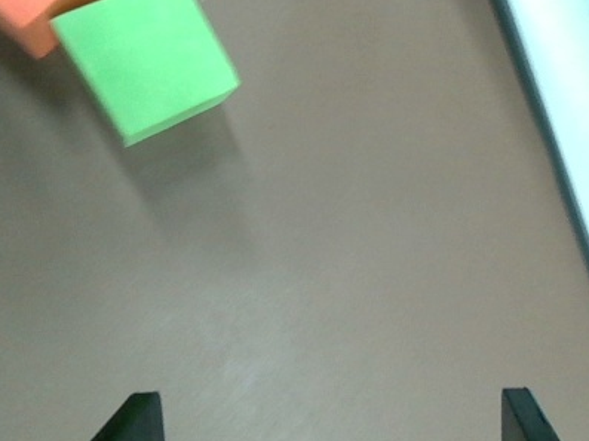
Straight-line distance, gripper fingertips to the green block? [m] Just the number. Answer: 0.183
